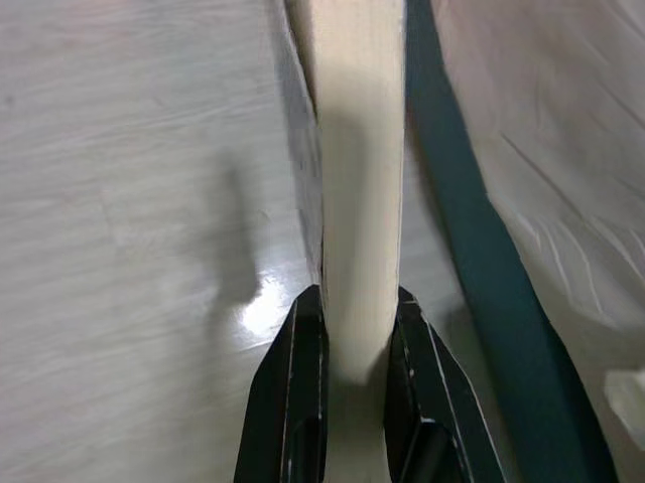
- Identify the one closer to the camera: the flat cream box near [354, 151] or pixel [186, 346]. Use a full sentence.
- In the depth comparison of the flat cream box near [354, 151] and pixel [186, 346], the closer one is the flat cream box near [354, 151].
- From where this photo was taken, how far away is pixel [167, 340]? Use a full sentence.
- The camera is separated from pixel [167, 340] by 60.4 centimetres.
- Ranking pixel [328, 185] and pixel [531, 86] by distance from the camera, which comes out farther? Use a full sentence.
- When pixel [328, 185] and pixel [531, 86] are compared by camera distance, the farther is pixel [531, 86].
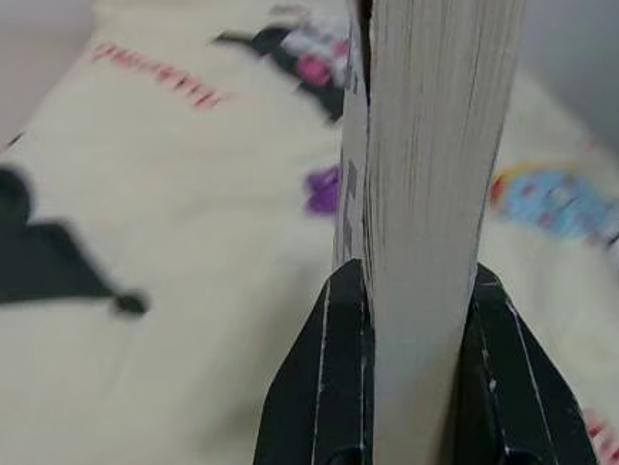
- From where this photo was taken, how far away is pixel [455, 385]? Use a full sentence.
- The camera is separated from pixel [455, 385] by 8.2 centimetres.
- Ranking the book near [429, 126] and pixel [16, 451] by distance from the camera, which comes out farther? Use a full sentence.
- When the book near [429, 126] and pixel [16, 451] are compared by camera distance, the farther is pixel [16, 451].
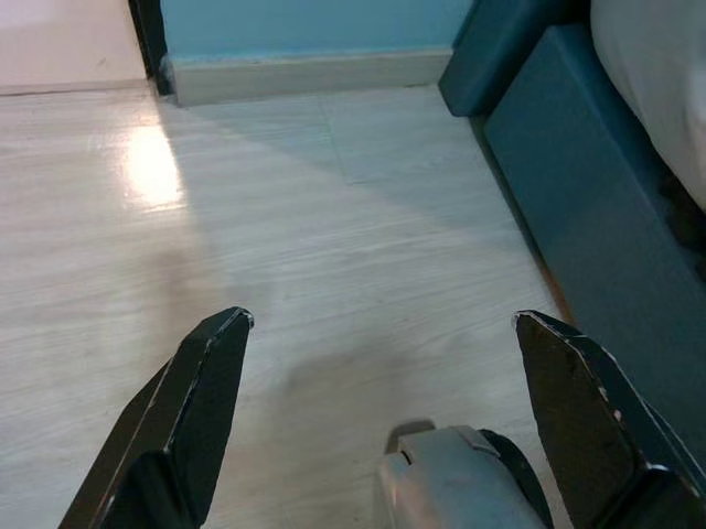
- From where this photo was taken, how far away is the pale wood floor near [276, 222]? Use a full sentence.
- The camera is separated from the pale wood floor near [276, 222] by 64.2 centimetres.
- Ranking pixel [271, 314] and pixel [499, 240] by distance from the camera, which comes out farther? Use a full sentence.
- When pixel [271, 314] and pixel [499, 240] are compared by camera distance, the farther is pixel [499, 240].
